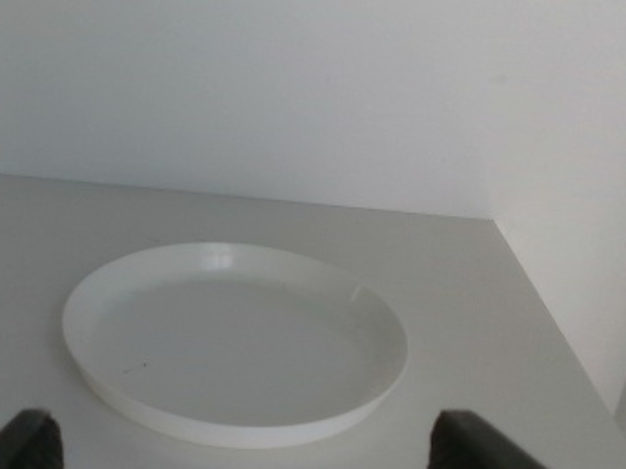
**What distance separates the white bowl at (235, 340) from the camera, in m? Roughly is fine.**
0.46 m

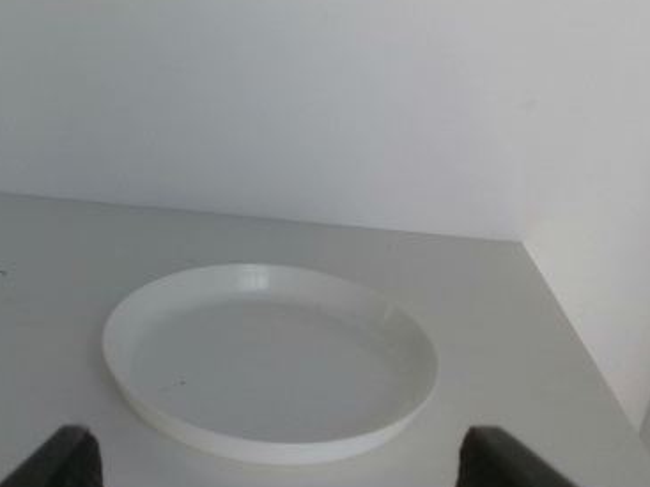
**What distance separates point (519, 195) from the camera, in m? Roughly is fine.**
0.66 m

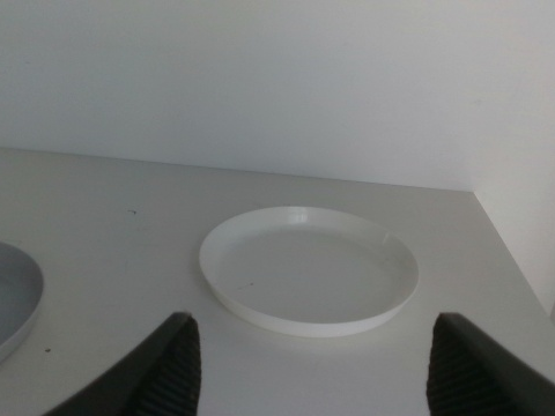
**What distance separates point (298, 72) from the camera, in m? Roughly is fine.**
0.60 m

